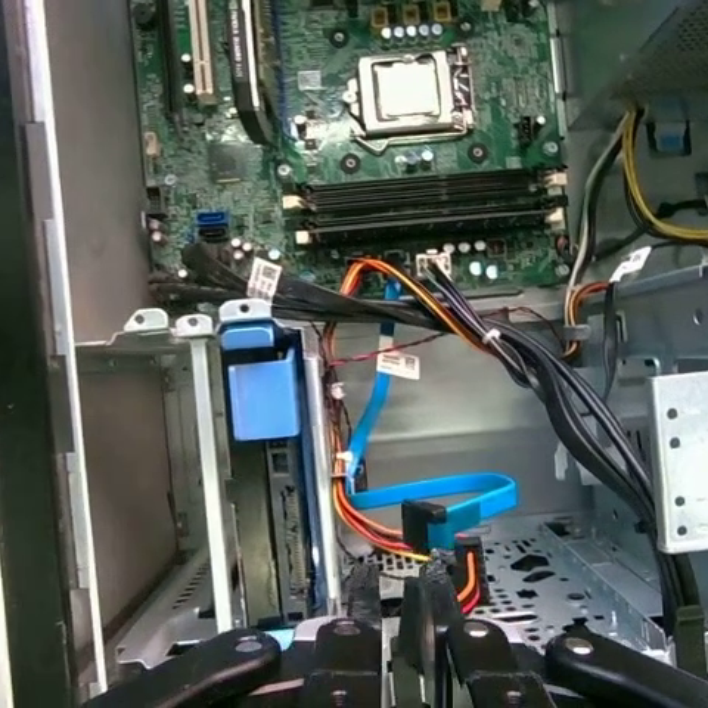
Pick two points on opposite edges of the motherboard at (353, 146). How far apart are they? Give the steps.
Actual span ≈ 24.2 cm
Endpoints: (143, 146), (562, 146)
Span in pixels = 562 − 143 = 419 px
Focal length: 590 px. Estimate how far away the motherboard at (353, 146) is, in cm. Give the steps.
Depth = focal length × actual span ÷ span in pixels = 590 × 24.2 ÷ 419 = 34.1 cm
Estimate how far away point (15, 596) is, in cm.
18.2
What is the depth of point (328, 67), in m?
0.339
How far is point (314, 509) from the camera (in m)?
0.210
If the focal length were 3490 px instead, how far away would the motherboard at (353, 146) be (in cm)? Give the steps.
Depth = focal length × actual span ÷ span in pixels = 3490 × 24.2 ÷ 419 = 201.6 cm
